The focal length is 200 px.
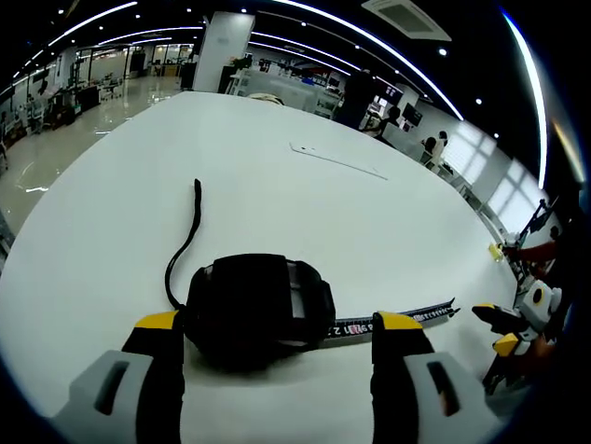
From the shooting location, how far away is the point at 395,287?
22.0 cm

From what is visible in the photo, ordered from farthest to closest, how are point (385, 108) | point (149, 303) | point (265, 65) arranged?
point (265, 65)
point (385, 108)
point (149, 303)

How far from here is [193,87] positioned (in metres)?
3.493

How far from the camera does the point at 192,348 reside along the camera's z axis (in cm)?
10.6

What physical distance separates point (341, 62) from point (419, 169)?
541.2 centimetres

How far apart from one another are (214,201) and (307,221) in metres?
0.119

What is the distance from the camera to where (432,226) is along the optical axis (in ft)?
1.388

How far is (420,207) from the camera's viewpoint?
480mm

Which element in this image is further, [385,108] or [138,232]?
[385,108]

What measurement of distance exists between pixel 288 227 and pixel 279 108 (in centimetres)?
73.5

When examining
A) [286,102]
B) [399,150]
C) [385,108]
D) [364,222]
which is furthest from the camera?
[385,108]

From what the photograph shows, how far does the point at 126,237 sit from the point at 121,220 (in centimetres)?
2.7

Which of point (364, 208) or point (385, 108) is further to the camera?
point (385, 108)

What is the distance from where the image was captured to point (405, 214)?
0.395 metres

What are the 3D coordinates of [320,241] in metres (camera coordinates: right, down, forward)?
(0.030, 0.023, 0.235)

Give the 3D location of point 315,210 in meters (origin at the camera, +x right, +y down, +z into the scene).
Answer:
(0.028, -0.017, 0.278)

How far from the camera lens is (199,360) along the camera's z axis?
0.102 meters

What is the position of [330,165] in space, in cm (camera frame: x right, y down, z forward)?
(7.9, -12.7, 42.7)

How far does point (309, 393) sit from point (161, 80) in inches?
229.27

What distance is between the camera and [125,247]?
13.5 cm

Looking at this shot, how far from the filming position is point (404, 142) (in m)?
1.530

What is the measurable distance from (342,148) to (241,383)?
614 mm
